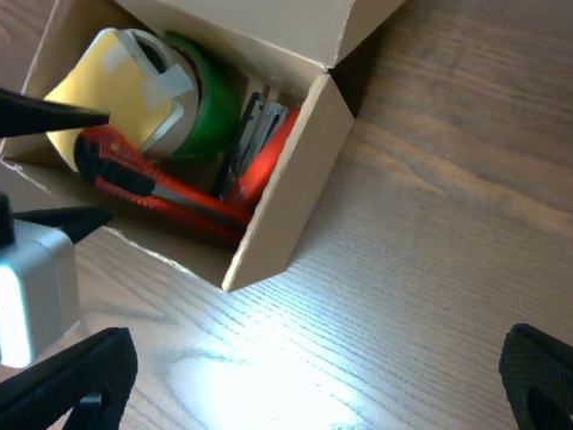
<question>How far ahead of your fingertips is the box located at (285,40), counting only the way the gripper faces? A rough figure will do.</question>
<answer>Still 15 cm.</answer>
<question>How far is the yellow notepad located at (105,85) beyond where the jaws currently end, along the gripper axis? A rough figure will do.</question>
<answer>17 cm from the fingertips.</answer>
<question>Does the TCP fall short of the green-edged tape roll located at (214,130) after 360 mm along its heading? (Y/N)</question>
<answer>N.</answer>
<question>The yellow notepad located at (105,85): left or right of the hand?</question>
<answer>My answer: left.</answer>
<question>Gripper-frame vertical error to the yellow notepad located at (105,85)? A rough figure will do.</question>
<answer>Go 5 cm up.</answer>
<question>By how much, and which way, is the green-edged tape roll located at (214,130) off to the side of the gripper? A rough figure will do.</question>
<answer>Maybe 8 cm left.</answer>
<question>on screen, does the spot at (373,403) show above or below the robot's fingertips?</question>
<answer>In the shot, the spot at (373,403) is below the robot's fingertips.</answer>
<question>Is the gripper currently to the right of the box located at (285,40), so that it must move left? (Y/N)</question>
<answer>Y.</answer>
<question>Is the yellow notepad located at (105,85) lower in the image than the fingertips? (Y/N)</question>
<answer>N.</answer>
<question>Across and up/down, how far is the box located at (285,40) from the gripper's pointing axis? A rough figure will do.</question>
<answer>The gripper should go 2 cm left and 7 cm up.</answer>
